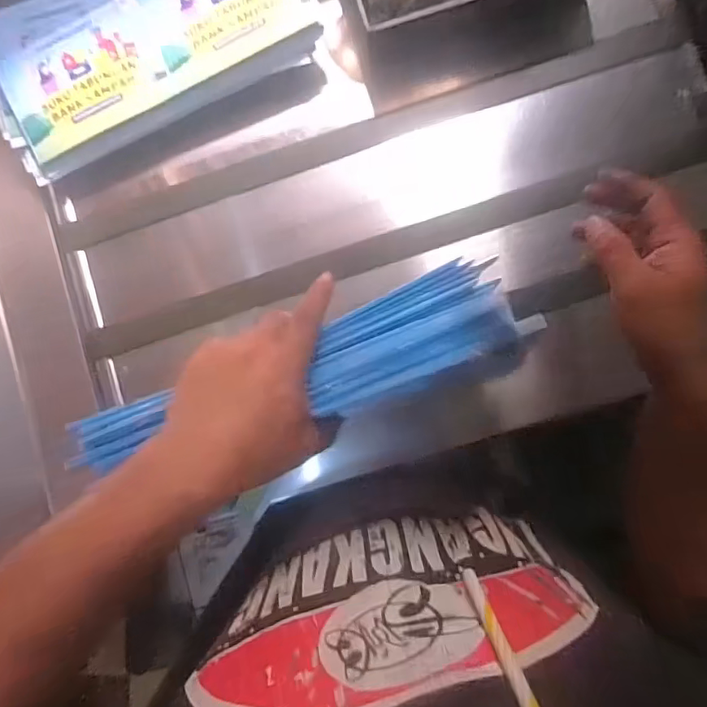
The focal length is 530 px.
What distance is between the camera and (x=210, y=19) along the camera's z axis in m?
0.501

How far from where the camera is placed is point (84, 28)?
0.506m

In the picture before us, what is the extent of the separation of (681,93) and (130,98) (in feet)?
1.751

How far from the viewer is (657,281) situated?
33.7 cm

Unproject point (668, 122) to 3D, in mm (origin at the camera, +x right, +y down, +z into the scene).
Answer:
(311, -228, 528)

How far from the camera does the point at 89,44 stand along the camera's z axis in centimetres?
50.6

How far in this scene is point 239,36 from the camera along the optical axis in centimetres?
50.2

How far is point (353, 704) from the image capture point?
23.0 centimetres

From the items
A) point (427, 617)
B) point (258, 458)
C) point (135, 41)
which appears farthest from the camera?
point (135, 41)

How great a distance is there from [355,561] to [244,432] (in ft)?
0.374

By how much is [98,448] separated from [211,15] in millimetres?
411

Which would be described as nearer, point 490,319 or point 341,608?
point 341,608

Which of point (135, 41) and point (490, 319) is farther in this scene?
point (135, 41)

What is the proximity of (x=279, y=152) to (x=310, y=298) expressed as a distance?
9.57 inches

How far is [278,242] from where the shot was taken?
542 millimetres

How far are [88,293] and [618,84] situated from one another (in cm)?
56.8

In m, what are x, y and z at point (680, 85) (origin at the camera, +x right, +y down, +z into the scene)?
(0.315, -0.258, 0.516)

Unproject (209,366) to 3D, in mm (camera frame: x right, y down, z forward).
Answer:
(-94, 9, 340)

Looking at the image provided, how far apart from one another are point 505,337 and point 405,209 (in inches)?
9.71

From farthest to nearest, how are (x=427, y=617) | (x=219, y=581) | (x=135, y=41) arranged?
(x=135, y=41) > (x=219, y=581) > (x=427, y=617)

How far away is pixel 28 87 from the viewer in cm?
51.0

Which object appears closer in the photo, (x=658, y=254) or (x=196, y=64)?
(x=658, y=254)

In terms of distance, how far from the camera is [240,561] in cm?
46.1
